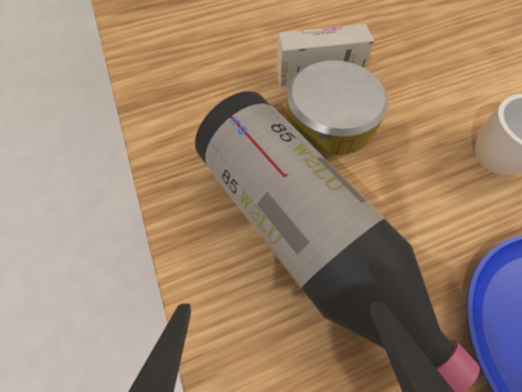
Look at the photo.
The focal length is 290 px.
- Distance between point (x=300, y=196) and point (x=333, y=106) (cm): 11 cm
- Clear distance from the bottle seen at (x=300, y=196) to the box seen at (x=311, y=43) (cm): 6 cm
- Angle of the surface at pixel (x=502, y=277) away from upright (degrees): 90 degrees
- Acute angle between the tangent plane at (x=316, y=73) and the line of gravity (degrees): 90 degrees
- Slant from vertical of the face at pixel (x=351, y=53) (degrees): 0 degrees
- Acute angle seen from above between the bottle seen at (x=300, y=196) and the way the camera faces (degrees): 35 degrees
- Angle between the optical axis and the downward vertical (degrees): 27 degrees
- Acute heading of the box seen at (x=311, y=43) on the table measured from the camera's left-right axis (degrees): 8 degrees
